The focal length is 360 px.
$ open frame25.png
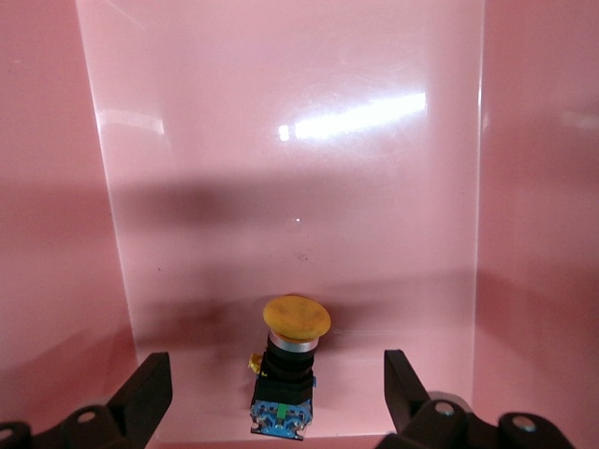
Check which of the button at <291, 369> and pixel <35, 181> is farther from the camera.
button at <291, 369>
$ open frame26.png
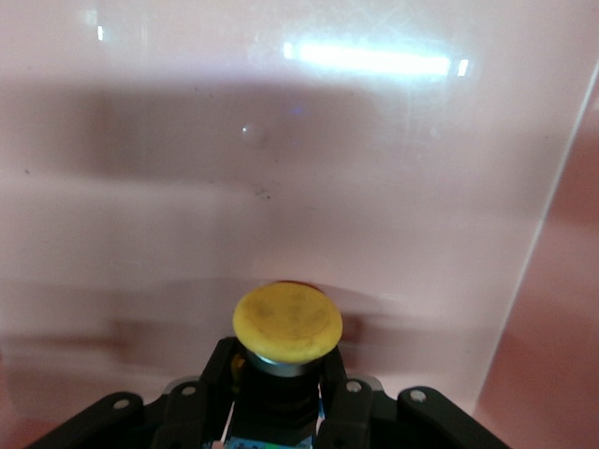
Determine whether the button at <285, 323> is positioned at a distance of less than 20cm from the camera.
Yes.
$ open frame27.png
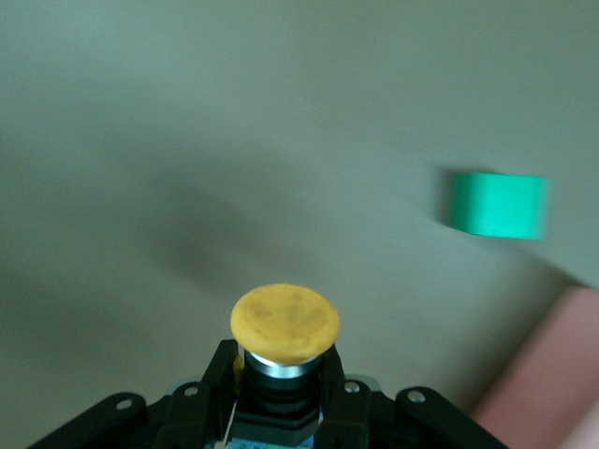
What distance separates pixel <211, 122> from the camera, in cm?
32.5
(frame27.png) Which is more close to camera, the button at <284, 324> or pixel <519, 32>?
button at <284, 324>
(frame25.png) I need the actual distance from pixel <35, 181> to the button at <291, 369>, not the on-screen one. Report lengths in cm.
16.0
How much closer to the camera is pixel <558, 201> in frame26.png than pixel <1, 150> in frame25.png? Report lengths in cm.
2.4
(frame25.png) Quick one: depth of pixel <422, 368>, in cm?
23.4
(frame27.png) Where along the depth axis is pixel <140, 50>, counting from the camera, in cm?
32.0
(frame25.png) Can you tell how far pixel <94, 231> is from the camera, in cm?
20.0
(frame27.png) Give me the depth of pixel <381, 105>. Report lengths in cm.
31.7
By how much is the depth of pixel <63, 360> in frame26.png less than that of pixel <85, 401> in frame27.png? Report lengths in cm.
19.9
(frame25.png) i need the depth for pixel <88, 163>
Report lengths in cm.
19.8
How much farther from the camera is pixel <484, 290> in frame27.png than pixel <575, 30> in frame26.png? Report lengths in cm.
22.1
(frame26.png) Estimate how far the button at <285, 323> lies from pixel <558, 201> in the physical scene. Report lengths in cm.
10.6
